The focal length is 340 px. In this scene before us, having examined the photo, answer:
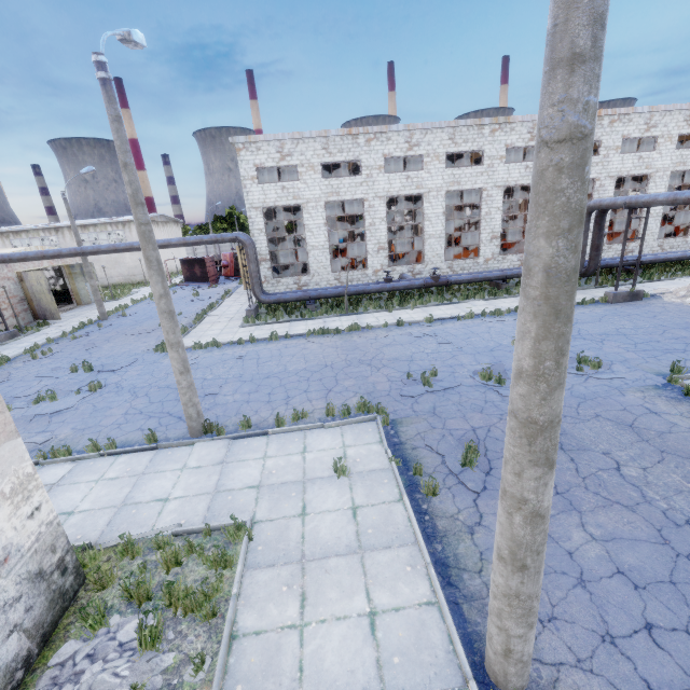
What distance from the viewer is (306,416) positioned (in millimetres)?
10141

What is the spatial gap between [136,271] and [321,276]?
31661 millimetres

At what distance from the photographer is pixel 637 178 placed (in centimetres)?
4381

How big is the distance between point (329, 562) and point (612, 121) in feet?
112

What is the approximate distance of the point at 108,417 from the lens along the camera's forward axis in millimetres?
11359

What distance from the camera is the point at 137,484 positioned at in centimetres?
810

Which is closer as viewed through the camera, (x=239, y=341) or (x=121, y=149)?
(x=121, y=149)

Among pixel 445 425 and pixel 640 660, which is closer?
pixel 640 660

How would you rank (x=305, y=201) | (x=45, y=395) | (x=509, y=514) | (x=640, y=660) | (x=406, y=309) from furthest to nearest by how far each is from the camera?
(x=305, y=201) > (x=406, y=309) > (x=45, y=395) > (x=640, y=660) > (x=509, y=514)

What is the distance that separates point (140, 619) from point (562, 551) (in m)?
6.45

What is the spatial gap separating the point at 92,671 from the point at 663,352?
17.2 m

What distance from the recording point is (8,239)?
42375 mm

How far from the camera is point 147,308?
29.0 metres

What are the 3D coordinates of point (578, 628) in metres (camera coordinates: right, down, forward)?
(3.12, 3.78, 4.61)

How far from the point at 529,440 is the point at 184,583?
19.4 feet

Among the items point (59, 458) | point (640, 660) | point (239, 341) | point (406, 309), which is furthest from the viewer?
point (406, 309)

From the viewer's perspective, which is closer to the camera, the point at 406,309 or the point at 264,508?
the point at 264,508

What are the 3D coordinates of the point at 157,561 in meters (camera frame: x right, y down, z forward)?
(-3.21, 3.71, 5.92)

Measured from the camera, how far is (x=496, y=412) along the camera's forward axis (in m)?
9.66

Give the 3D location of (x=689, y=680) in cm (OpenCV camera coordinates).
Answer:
(401, 391, 402)

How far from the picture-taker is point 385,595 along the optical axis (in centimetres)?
522

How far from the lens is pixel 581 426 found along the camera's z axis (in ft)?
28.6

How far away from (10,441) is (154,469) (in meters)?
4.17
